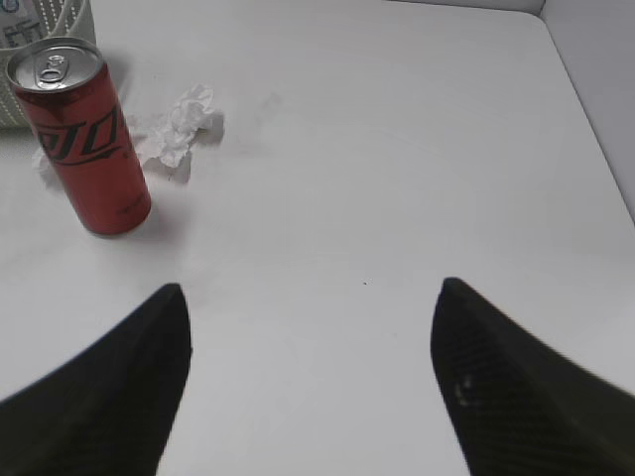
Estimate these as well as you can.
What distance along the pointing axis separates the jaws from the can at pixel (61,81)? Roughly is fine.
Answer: About 8 inches.
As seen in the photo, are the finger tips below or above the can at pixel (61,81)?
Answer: In the photo, the finger tips are below the can at pixel (61,81).
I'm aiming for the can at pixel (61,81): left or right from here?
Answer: That's left.
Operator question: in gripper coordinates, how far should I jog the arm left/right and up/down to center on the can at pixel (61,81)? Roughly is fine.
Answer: The gripper should go 6 inches left and 1 inch up.
